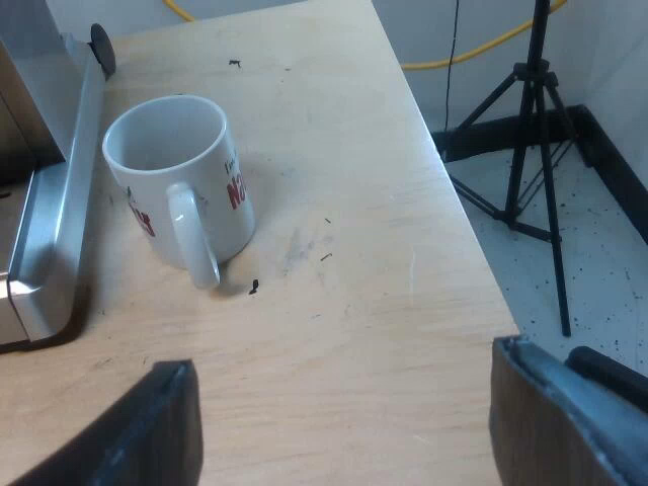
Seen from the camera, the white mug at (182, 182) lies at a depth of 0.389 m.
The surface at (537, 27) appears at a camera distance of 1.054 m.
Seen from the camera, the surface at (324, 304) lies at a depth of 0.419 m.
